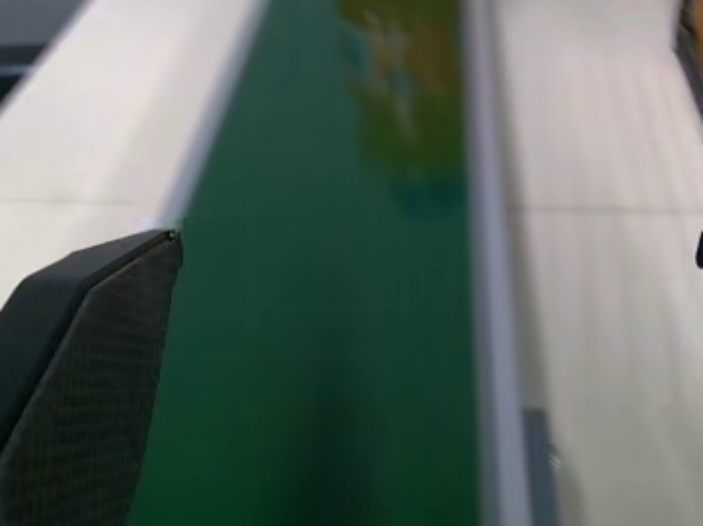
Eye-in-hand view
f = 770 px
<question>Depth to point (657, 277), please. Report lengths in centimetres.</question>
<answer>28.5 centimetres or so.</answer>
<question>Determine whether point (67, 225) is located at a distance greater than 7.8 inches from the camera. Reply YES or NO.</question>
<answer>YES</answer>
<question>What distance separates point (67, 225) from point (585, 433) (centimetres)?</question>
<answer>Approximately 23.6 centimetres.</answer>
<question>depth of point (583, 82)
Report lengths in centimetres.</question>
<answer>37.9 centimetres or so.</answer>
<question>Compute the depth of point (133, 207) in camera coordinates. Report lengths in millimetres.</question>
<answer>Around 350 millimetres.</answer>
